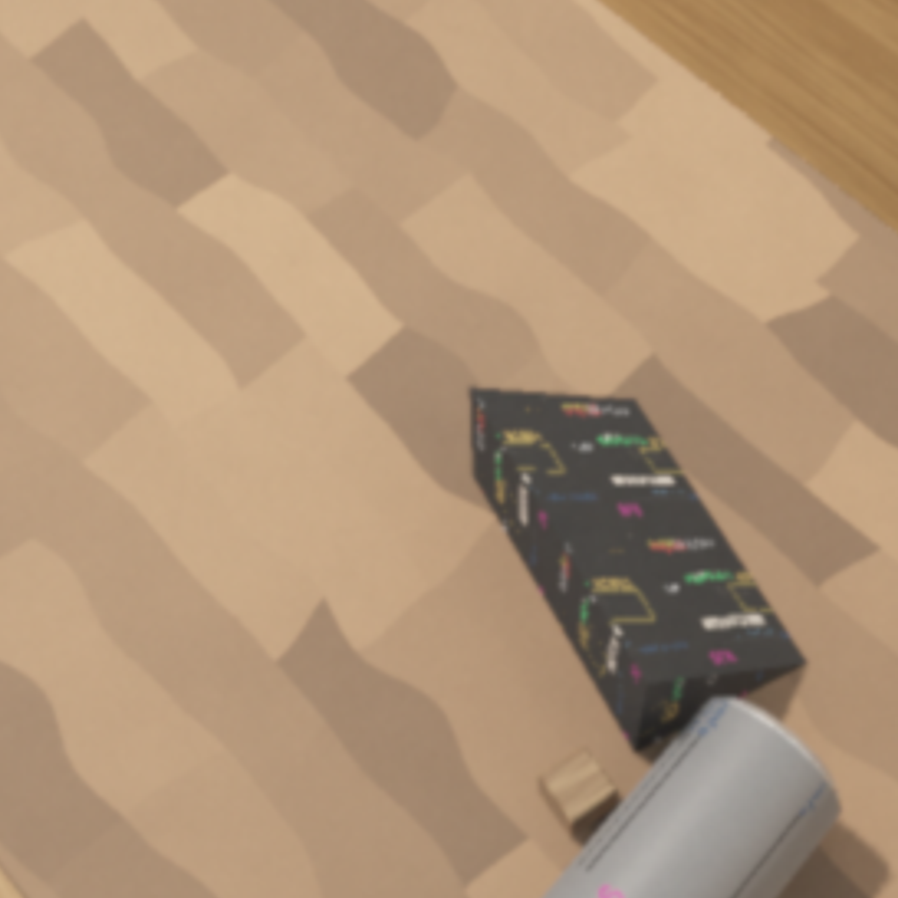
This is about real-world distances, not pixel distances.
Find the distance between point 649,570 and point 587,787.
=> About 9.0 cm.
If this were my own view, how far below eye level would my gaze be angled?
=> About 62°.
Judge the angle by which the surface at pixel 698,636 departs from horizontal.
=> About 44°.
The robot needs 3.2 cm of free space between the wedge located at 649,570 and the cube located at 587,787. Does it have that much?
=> No.
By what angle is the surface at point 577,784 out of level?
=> About 1°.
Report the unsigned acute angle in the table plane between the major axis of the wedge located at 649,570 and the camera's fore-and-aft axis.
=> About 24°.
